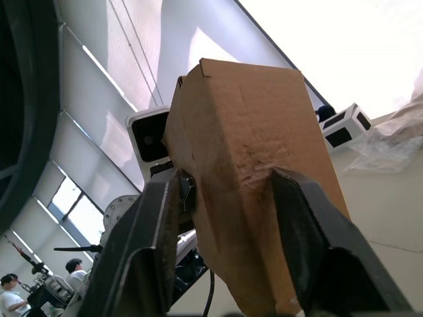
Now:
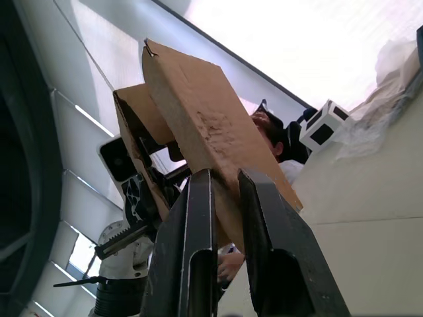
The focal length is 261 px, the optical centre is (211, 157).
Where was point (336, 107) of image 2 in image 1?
[360, 113]
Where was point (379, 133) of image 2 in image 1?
[408, 155]
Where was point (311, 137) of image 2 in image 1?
[327, 137]
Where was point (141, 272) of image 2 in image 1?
hidden
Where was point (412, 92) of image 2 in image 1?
out of view
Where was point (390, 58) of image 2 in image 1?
out of view
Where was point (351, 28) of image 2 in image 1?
[396, 31]
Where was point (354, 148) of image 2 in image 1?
[373, 163]
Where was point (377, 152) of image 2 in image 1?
[398, 173]
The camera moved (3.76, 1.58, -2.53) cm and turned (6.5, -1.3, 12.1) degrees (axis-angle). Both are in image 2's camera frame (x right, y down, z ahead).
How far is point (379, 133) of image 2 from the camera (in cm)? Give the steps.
In image 1: (408, 155)
Lens distortion: small
Corrected for the turn = (408, 155) rotated by (-6.5, 1.3, -12.1) degrees = (415, 142)
Parallax in x = 415 - 379 = 36 px
Pixels from centre = 415 - 211 = 204 px
Depth = (focal length · move right - pixels from centre · move ahead) / parallax = (261 · 3.76 - 204 · (-2.53)) / 36 = (981.36 - (-516.12)) / 36 = 1497.48 / 36 = 41.6 cm
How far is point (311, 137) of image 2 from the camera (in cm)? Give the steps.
In image 1: (327, 137)
Lens distortion: small
Corrected for the turn = (327, 137) rotated by (-6.5, 1.3, -12.1) degrees = (330, 142)
Parallax in x = 330 - 311 = 19 px
Pixels from centre = 330 - 211 = 119 px
Depth = (focal length · move right - pixels from centre · move ahead) / parallax = (261 · 3.76 - 119 · (-2.53)) / 19 = (981.36 - (-301.07)) / 19 = 1282.43 / 19 = 67.5 cm
